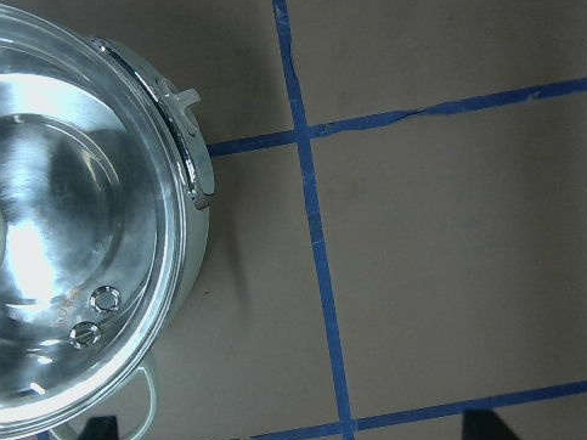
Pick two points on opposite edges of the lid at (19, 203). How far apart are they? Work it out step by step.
Physical size ≈ 23.2 cm
Opposite edges: (19, 10), (19, 435)
Apparent size = 435 - 10 = 425 px
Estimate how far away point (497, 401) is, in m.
0.452
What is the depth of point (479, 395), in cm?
45.2
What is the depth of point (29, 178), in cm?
37.5
